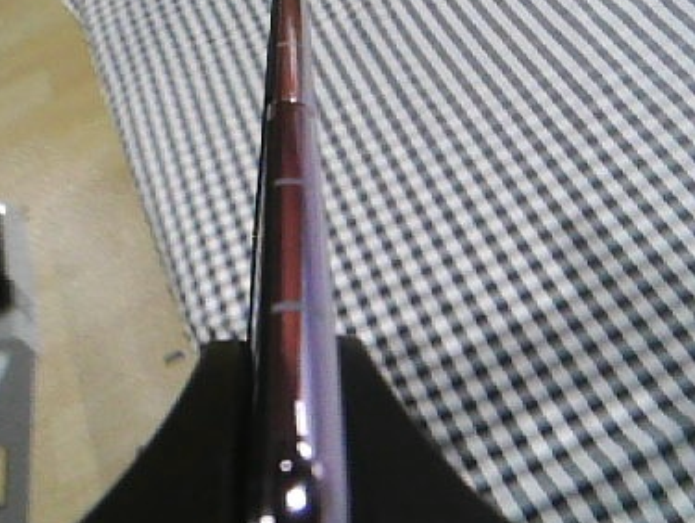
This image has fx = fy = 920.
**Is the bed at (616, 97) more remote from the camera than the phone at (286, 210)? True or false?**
true

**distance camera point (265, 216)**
13.0 cm

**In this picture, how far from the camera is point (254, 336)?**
11.7 cm

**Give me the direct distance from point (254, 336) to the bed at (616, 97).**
79.1 cm

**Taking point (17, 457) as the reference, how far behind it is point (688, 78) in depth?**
29.3 cm

